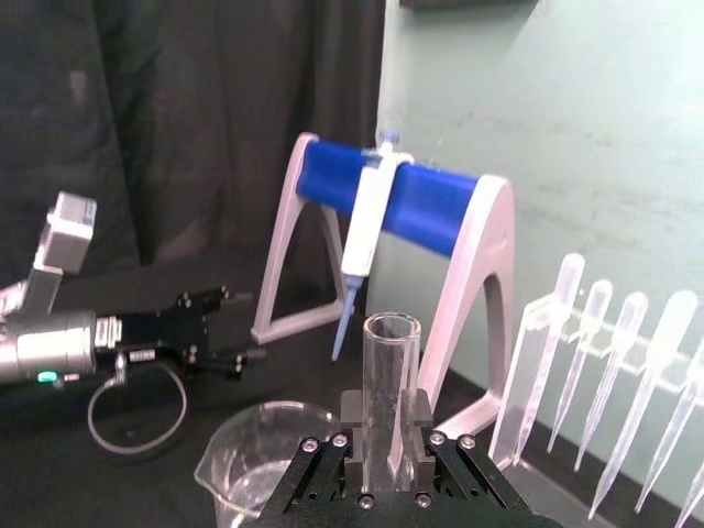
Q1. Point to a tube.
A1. (391, 380)

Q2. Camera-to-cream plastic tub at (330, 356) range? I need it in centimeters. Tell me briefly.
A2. I can't spot any cream plastic tub.

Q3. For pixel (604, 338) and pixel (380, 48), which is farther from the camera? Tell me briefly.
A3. It would be pixel (380, 48).

